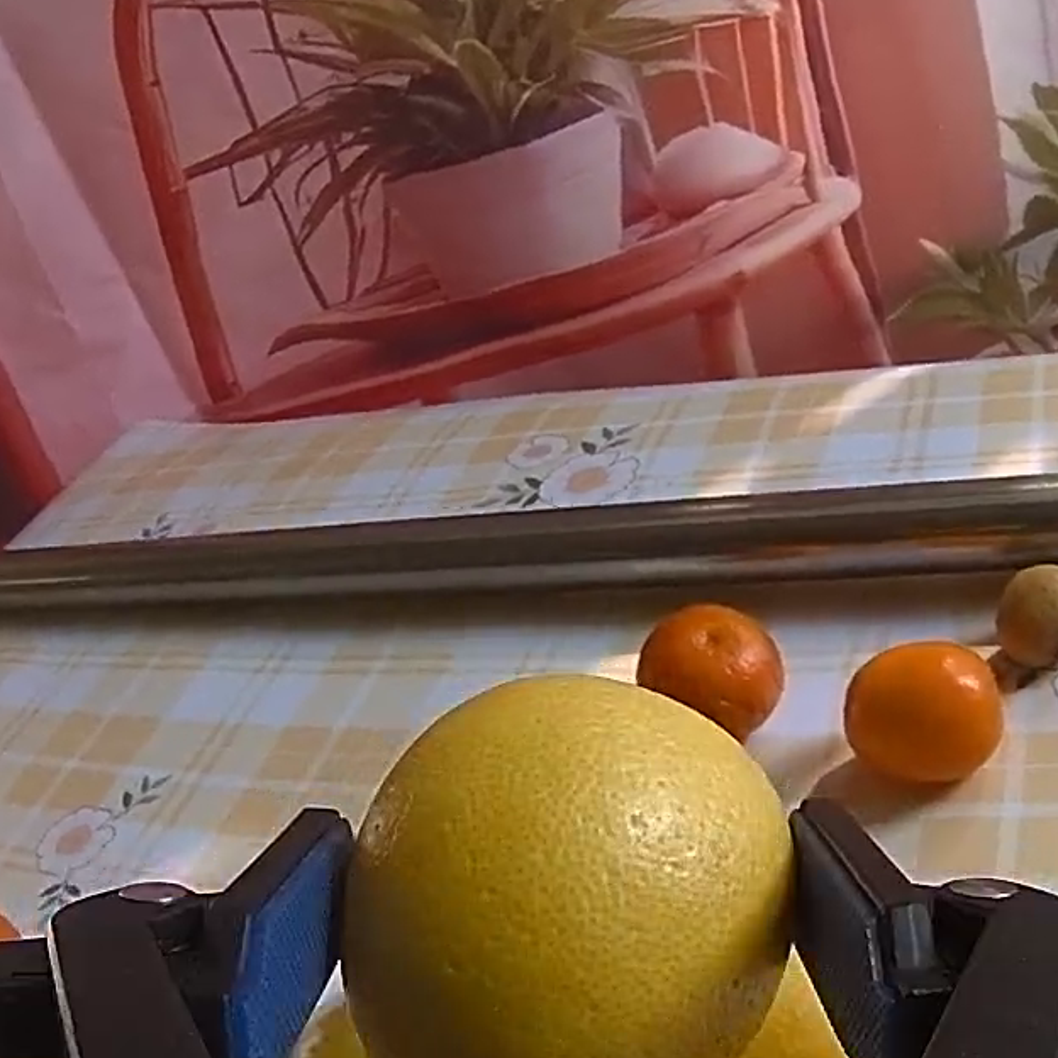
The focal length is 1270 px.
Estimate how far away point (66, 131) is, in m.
0.64
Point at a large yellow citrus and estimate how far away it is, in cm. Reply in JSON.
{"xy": [565, 892], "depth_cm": 11.4}
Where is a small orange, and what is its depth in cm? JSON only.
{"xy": [924, 709], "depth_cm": 29.5}
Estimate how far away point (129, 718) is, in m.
0.44
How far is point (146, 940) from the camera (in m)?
0.09
